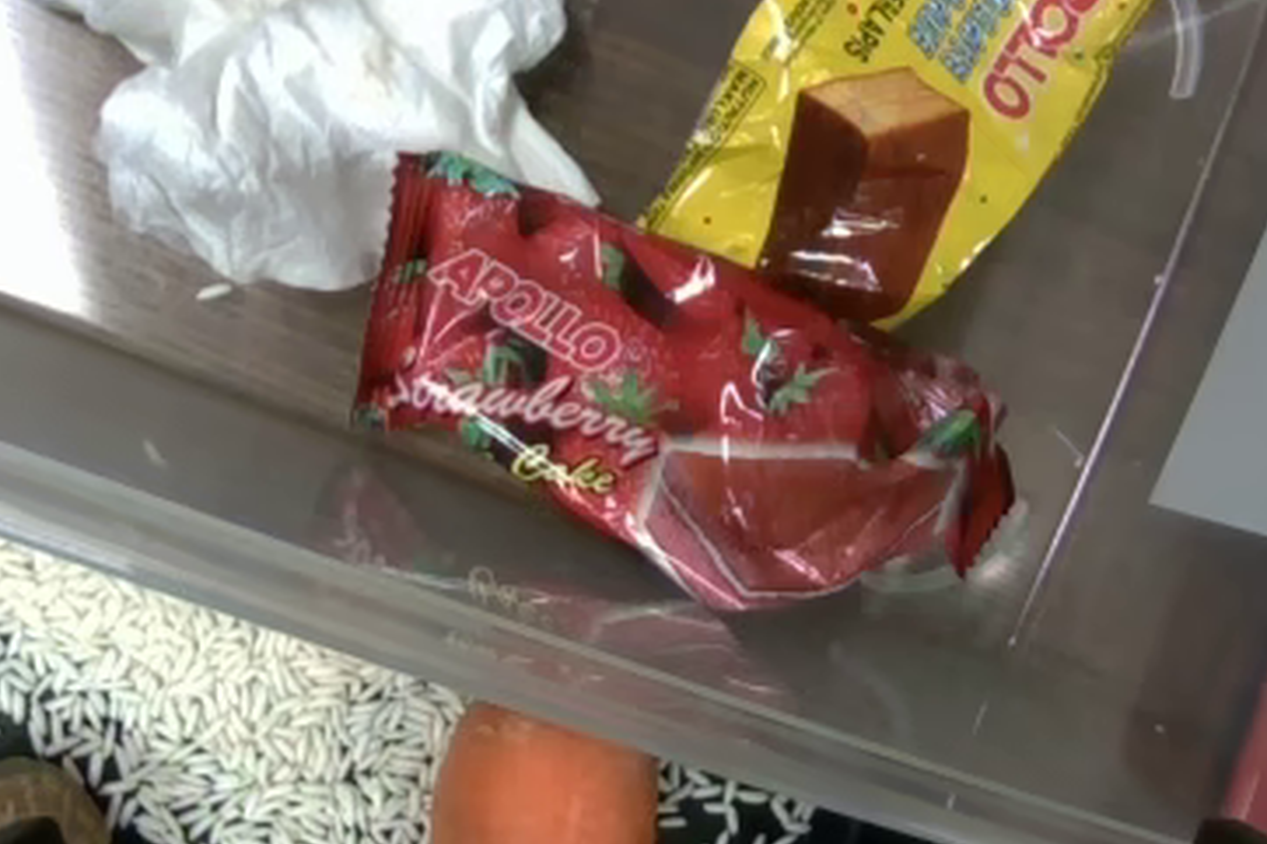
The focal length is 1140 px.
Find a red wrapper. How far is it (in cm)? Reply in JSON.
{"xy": [757, 439], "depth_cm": 18.6}
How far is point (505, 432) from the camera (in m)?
0.185
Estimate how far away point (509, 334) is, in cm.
18.4
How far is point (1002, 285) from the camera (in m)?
0.231
